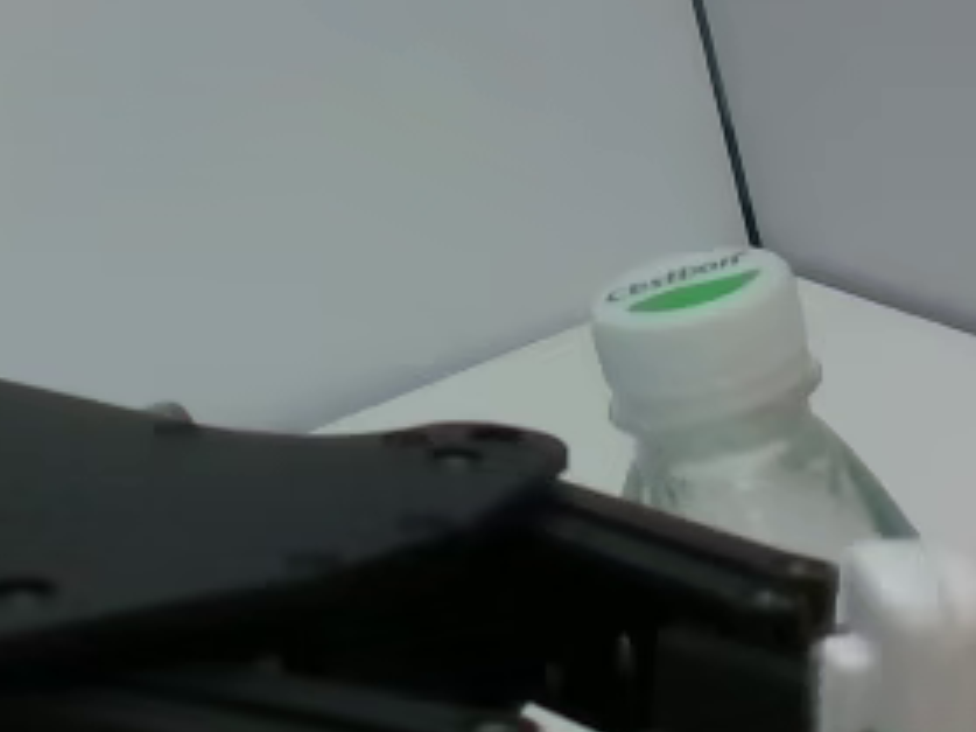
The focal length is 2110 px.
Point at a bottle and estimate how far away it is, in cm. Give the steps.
Position in the image: (697, 334)
Opposite edges: (631, 469), (817, 381)
Span in the image = sqrt((817 - 631)**2 + (469 - 381)**2) = 206 px
True span ~ 3.3 cm
Distance from the camera = focal length * true span / span in the image = 2110 * 3.3 / 206 = 33.8 cm
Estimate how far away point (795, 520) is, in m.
0.33
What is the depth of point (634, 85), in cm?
85.9
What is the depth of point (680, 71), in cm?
86.3
